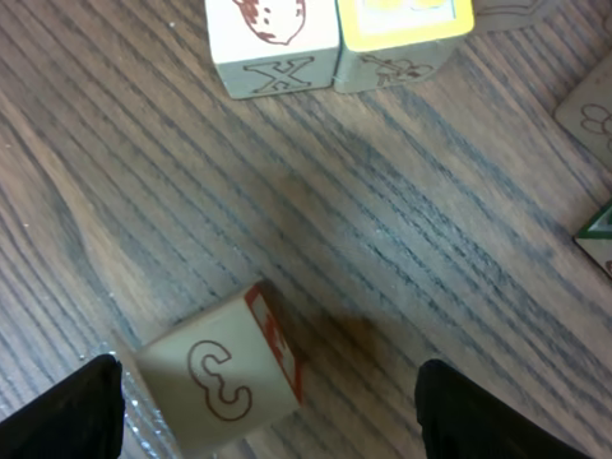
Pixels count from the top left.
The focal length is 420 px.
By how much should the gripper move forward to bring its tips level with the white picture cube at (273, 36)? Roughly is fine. 3 cm
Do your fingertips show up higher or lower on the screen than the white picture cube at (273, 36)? Lower
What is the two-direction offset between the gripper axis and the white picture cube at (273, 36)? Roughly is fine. Left by 0 cm / up by 7 cm
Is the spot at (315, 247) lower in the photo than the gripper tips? No
